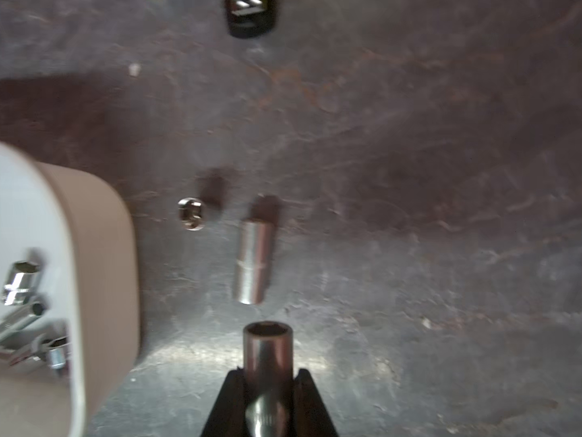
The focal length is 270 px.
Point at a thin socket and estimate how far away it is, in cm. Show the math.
Location: (251, 273)
Edge pixels: (247, 303), (258, 219)
Span in the image = √((258 - 247)² + (303 - 219)²) = 85 px
Real span ≈ 4.7 cm
Depth = focal length · real span / span in the image = 270 · 4.7 / 85 = 14.9 cm
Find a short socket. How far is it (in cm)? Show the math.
Location: (20, 285)
Edge pixels: (14, 304), (28, 261)
Span in the image = √((28 - 14)² + (304 - 261)²) = 45 px
Real span ≈ 3.1 cm
Depth = focal length · real span / span in the image = 270 · 3.1 / 45 = 18.6 cm
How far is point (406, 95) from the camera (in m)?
0.151
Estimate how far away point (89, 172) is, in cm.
18.9
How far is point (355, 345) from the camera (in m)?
0.170
